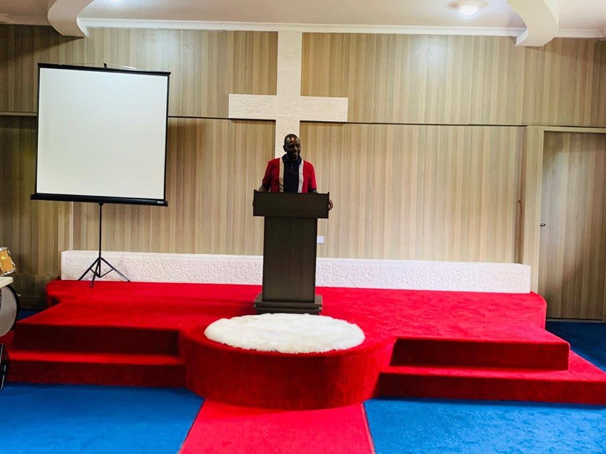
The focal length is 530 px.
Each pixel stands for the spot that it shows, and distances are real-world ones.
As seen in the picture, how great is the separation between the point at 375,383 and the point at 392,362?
0.26 metres

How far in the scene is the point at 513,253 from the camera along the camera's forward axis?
520cm

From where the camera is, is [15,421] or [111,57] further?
[111,57]

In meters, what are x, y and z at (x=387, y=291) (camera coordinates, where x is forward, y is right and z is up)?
(4.91, 0.78, -0.60)

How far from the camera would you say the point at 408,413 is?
2.91 metres

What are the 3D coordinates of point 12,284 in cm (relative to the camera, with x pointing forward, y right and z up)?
(517, -282, -55)

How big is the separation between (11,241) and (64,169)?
3.81ft

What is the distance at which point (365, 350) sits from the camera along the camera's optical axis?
9.91 ft

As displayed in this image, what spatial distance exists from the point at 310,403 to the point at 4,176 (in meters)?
4.06

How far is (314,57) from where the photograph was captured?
5113mm

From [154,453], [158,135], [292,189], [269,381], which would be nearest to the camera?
[154,453]

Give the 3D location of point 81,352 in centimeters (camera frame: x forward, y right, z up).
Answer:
(344, -143, -81)

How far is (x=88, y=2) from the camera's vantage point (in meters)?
4.45

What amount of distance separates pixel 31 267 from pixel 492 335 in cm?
430

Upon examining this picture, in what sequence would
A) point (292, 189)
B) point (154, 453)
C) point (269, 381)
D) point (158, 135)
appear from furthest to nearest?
point (158, 135)
point (292, 189)
point (269, 381)
point (154, 453)

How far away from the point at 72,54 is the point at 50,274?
2.15 meters

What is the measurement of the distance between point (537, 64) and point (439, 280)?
227 centimetres

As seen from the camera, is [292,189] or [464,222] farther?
[464,222]

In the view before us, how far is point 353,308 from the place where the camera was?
4.14m

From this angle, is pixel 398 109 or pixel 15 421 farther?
pixel 398 109

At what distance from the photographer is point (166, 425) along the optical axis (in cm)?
267

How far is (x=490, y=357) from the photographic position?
335 cm

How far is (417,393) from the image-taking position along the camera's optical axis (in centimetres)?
317
